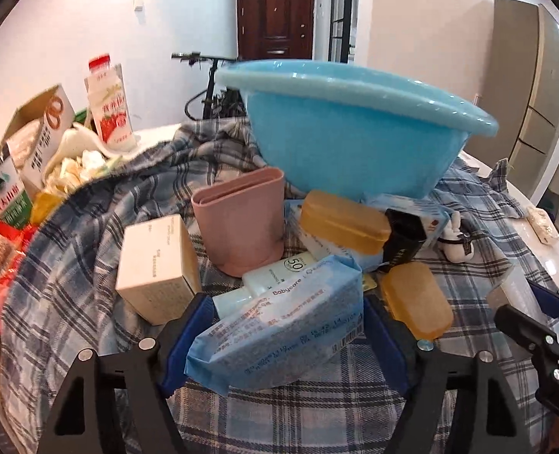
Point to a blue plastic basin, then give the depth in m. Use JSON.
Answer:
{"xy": [354, 131], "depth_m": 0.139}

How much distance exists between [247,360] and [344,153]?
0.142 meters

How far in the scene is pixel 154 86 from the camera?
3.434ft

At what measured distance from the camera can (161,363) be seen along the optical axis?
2.40 inches

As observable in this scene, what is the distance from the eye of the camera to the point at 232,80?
139 mm

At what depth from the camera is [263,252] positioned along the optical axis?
0.545ft

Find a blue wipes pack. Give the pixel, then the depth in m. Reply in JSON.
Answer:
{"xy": [281, 323], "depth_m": 0.080}

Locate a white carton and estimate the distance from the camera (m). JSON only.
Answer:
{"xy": [157, 266], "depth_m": 0.114}

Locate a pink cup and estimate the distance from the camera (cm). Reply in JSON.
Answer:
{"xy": [243, 219], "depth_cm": 14.7}

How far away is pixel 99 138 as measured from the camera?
0.298m

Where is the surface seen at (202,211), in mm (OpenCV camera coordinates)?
(-45, -9, 132)

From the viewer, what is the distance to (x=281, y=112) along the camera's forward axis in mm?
157

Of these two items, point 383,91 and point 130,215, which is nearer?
point 383,91

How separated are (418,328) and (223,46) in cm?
316.0

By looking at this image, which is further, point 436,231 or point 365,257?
point 436,231

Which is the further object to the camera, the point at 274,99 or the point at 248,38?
the point at 248,38

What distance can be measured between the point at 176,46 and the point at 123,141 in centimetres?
144.9

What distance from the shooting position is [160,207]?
214 mm

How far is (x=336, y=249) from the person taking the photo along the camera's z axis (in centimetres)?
14.4

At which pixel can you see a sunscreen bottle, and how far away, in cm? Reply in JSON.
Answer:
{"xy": [270, 276], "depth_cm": 14.5}

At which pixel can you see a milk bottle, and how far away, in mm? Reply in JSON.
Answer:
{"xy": [111, 105], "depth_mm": 270}

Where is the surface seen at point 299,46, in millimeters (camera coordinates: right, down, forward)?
(303, -2844, 2881)

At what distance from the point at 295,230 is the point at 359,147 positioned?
0.253 feet
